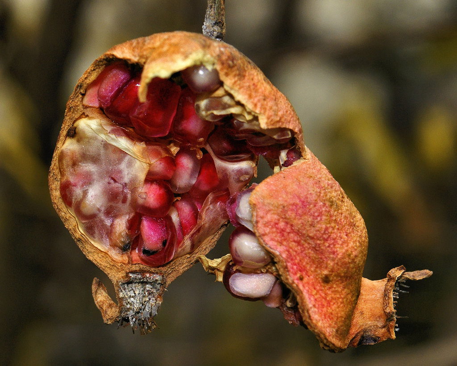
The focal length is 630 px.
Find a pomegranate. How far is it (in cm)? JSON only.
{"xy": [197, 180], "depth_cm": 15.2}
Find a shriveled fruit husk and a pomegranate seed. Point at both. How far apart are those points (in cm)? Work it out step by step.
Shriveled fruit husk: pixel (276, 204), depth ≈ 12.8 cm
Pomegranate seed: pixel (156, 109), depth ≈ 13.8 cm
Difference in the image plane ≈ 3.3 cm
Depth difference = 13.8 - 12.8 = 1.0 cm
Distance = √(difference in the image plane² + depth difference²) = √(3.3² + 1.0²) = 3.4 cm
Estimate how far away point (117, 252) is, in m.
0.154
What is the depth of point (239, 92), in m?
0.126
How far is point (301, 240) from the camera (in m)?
0.130
